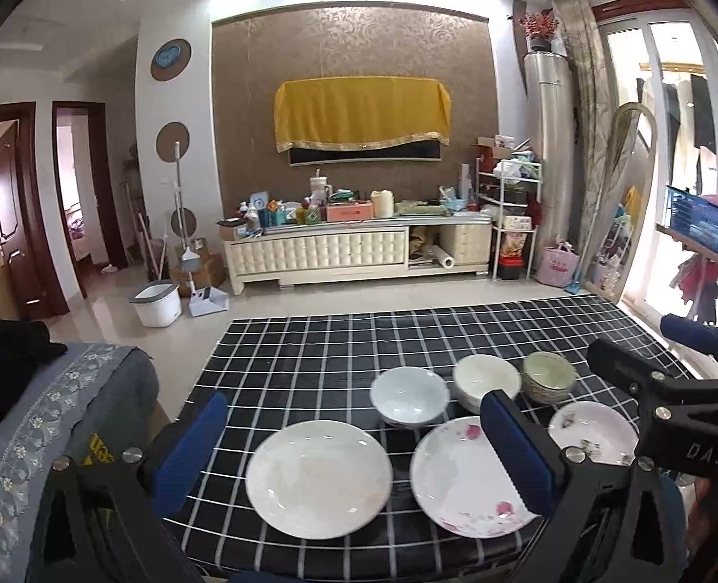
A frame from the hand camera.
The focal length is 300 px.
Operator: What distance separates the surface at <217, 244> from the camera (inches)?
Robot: 81.6 in
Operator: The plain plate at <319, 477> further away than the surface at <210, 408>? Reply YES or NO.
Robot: YES
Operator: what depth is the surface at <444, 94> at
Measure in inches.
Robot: 65.3 in
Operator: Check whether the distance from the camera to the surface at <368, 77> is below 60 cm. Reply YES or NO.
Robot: NO
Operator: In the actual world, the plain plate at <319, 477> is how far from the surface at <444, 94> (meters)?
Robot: 2.164 m
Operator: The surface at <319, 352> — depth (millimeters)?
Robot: 597 mm
